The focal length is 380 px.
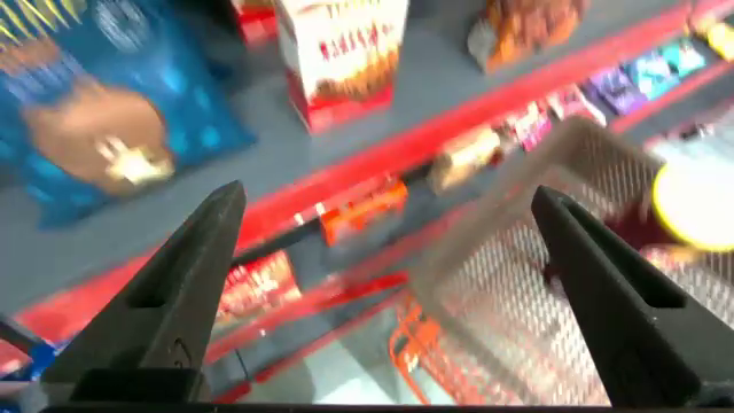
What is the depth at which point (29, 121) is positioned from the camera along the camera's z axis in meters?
0.239

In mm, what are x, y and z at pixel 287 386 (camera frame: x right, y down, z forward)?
(-189, 487, 1001)

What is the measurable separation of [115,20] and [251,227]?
18.0cm

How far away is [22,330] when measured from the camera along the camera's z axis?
0.291 m

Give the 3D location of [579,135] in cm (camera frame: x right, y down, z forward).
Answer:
(27.4, -8.5, 45.8)

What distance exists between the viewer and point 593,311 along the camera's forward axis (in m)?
0.090

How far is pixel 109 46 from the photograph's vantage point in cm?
24.9

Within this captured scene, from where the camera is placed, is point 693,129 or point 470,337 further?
point 693,129

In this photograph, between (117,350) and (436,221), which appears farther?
(436,221)

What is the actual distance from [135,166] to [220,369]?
0.832m

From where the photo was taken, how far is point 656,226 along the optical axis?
0.277m

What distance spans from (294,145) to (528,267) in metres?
0.310

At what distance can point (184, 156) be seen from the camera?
0.998 ft

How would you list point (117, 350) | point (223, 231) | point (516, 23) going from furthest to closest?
point (516, 23) → point (223, 231) → point (117, 350)

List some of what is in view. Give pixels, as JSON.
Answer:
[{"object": "wire shopping cart", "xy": [516, 286]}]

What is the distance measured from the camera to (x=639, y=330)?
74mm

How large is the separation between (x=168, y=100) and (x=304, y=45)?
4.24 inches

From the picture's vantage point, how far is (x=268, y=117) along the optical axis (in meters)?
0.362
